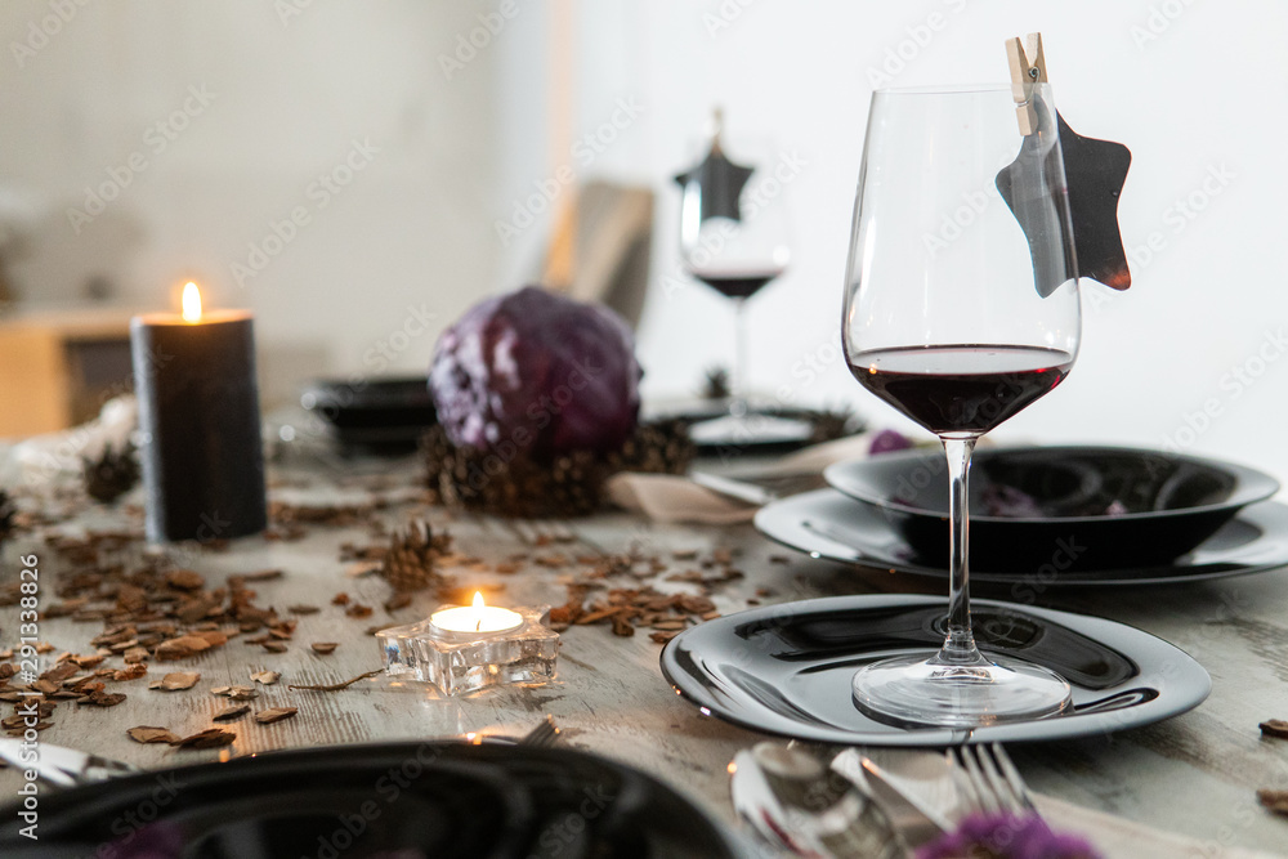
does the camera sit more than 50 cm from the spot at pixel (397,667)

Yes

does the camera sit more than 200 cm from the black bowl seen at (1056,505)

No

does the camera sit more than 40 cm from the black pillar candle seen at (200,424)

Yes

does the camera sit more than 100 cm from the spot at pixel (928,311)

No

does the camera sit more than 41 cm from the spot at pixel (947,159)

Yes

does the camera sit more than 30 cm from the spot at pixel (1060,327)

Yes

